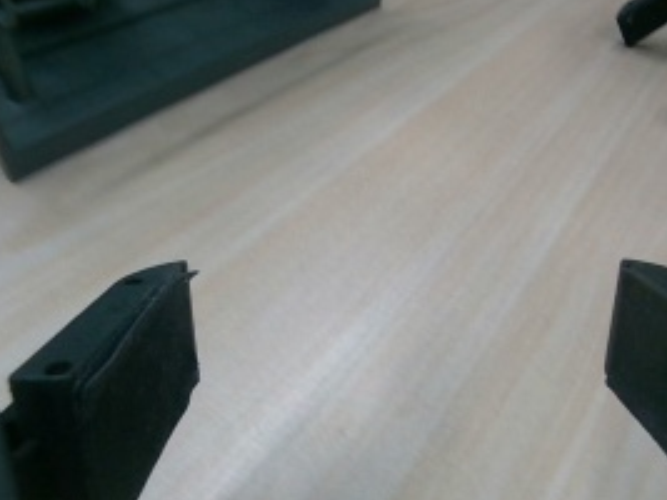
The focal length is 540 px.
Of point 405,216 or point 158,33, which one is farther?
point 158,33

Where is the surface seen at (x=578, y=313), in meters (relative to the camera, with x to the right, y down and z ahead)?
(0.081, 0.021, 0.174)

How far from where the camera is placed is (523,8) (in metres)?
0.351

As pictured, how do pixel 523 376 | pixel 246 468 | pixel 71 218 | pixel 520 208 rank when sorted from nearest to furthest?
pixel 246 468 → pixel 523 376 → pixel 71 218 → pixel 520 208

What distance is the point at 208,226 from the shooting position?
0.184 metres

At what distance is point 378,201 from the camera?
0.202m

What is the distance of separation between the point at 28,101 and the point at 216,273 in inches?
3.66

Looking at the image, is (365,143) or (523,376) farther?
(365,143)

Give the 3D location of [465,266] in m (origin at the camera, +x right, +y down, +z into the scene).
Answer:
(0.045, 0.005, 0.183)

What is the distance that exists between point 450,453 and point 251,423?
52 millimetres

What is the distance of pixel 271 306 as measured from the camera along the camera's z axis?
0.164m

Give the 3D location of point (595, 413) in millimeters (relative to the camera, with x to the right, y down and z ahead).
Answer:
(74, 46, 149)

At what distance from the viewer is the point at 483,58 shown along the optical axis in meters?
0.295

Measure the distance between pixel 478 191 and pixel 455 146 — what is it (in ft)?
0.096

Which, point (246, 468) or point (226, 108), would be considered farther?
point (226, 108)

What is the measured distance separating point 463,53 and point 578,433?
0.724ft

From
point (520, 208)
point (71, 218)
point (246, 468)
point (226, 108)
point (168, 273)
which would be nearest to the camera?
point (168, 273)

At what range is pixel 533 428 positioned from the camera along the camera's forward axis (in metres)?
0.144

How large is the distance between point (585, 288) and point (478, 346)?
0.053 m

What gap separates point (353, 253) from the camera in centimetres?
18.3

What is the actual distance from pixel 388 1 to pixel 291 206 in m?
0.202

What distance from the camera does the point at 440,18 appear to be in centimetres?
32.5

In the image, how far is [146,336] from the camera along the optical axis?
7.9cm
